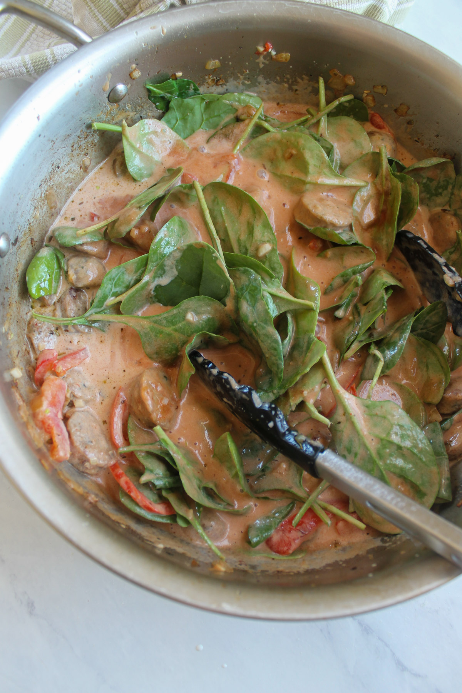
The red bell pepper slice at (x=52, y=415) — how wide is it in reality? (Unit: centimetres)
Around 1.5 centimeters, I'd say.
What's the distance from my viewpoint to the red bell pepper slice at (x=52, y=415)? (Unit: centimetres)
33.3 centimeters or so.
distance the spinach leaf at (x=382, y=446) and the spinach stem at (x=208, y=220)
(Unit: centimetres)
They're about 15.6 centimeters apart.
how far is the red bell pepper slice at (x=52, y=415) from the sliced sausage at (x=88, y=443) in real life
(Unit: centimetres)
Around 2.3 centimeters.
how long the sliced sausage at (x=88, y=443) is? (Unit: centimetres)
It measures roughly 3.5 centimeters.
